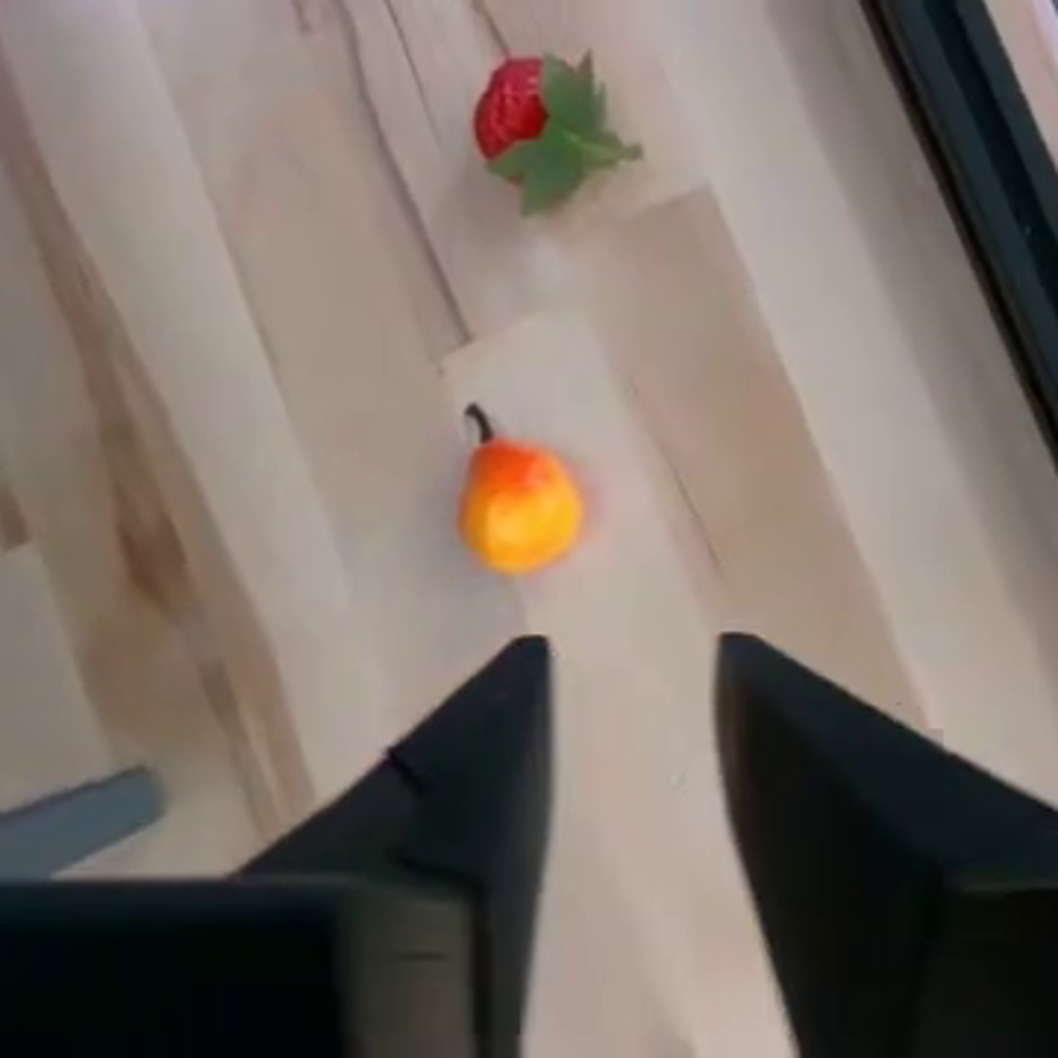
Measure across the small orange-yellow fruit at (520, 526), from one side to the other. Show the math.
True size ≈ 3.3 cm
Edges: (517, 575), (526, 443)
Apparent size = sqrt((526 - 517)^2 + (575 - 443)^2) = 132 px
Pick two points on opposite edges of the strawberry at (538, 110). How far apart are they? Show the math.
True size ≈ 3.4 cm
Edges: (511, 61), (579, 184)
Apparent size = sqrt((579 - 511)^2 + (184 - 61)^2) = 141 px
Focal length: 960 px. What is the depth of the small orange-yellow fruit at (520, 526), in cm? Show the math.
Depth = focal length * true size / apparent size = 960 * 3.3 / 132 = 24.0 cm
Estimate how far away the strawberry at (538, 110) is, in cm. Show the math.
Depth = focal length * true size / apparent size = 960 * 3.4 / 141 = 23.1 cm
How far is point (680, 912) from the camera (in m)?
0.255
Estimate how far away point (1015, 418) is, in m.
0.242
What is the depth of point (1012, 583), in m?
0.243
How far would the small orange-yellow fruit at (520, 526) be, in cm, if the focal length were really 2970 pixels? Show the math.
Depth = focal length * true size / apparent size = 2970 * 3.3 / 132 = 74.2 cm
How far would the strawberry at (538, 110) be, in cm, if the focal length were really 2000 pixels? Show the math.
Depth = focal length * true size / apparent size = 2000 * 3.4 / 141 = 48.2 cm
